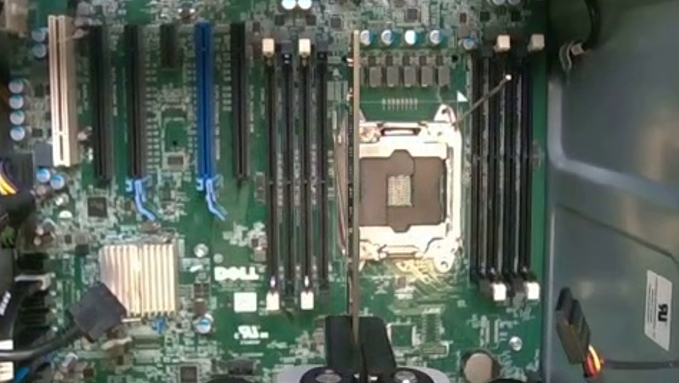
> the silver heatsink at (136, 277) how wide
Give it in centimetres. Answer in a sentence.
The real width of the silver heatsink at (136, 277) is roughly 4.4 centimetres.
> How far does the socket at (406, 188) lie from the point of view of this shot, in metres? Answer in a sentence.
The distance between the lens and the socket at (406, 188) is 0.346 metres.
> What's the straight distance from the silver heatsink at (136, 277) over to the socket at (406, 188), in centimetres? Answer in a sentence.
The direct distance between the silver heatsink at (136, 277) and the socket at (406, 188) works out to 17.1 centimetres.
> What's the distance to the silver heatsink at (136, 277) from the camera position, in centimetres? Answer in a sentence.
Along the camera's viewing axis, the silver heatsink at (136, 277) is 33.7 centimetres out.
